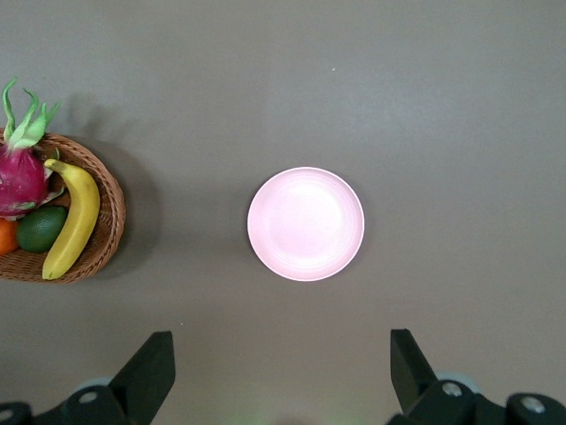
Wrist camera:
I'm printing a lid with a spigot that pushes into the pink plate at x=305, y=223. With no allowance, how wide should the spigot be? 18 cm.
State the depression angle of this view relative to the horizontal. 78 degrees.
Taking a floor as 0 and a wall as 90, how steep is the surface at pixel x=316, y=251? 2 degrees.
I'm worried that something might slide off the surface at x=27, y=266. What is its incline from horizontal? 41 degrees.
